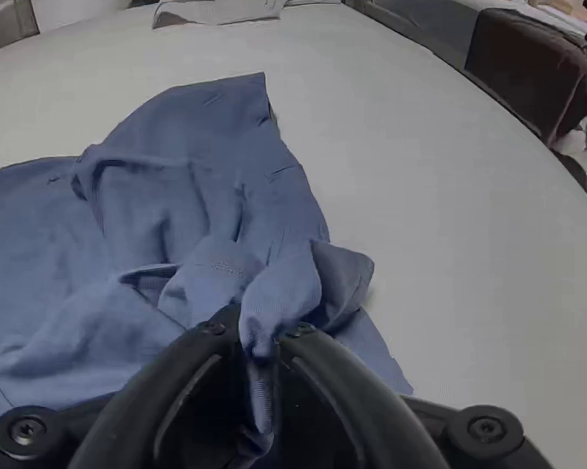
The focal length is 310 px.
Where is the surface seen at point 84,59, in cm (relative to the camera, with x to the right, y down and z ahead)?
(-40.0, -32.1, 42.3)

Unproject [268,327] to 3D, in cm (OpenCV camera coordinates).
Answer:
(-0.8, 3.1, 10.0)

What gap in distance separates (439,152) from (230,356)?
0.26 meters

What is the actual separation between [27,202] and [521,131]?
20.64 inches

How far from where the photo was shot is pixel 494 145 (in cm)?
27.2

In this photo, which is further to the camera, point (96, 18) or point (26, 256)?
point (96, 18)

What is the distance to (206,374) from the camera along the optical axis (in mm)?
75

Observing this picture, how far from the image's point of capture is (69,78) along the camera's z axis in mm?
366

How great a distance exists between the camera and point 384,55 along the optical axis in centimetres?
40.8

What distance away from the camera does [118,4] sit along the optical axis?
1632mm

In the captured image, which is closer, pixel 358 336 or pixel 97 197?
pixel 358 336

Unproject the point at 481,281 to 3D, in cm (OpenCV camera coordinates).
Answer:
(12.4, 3.6, 18.1)

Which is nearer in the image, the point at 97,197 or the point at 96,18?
the point at 97,197

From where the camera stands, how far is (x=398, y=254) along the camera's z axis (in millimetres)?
193

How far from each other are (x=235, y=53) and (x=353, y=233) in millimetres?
355

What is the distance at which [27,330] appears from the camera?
13.4 cm

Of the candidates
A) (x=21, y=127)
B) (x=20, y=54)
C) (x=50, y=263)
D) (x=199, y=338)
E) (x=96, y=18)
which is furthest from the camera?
(x=96, y=18)

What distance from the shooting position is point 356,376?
0.07 m

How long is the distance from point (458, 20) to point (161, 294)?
181.7 centimetres

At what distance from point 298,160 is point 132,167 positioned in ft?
0.42

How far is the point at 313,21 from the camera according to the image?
51.9 cm

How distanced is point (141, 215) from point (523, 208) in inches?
11.67

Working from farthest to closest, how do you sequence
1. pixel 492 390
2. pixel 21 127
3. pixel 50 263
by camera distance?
1. pixel 21 127
2. pixel 50 263
3. pixel 492 390
